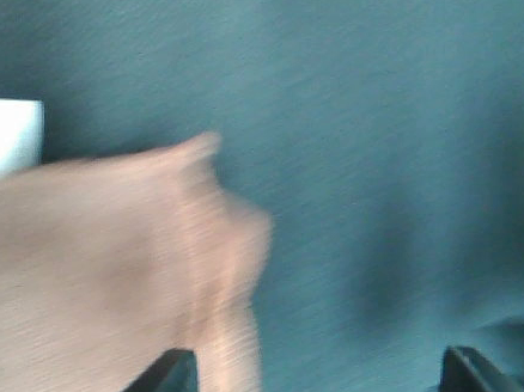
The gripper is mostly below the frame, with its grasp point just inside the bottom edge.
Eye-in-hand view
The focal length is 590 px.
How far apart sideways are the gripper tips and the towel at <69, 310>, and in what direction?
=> Left 8 centimeters.
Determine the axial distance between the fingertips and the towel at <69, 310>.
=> Approx. 6 centimeters.
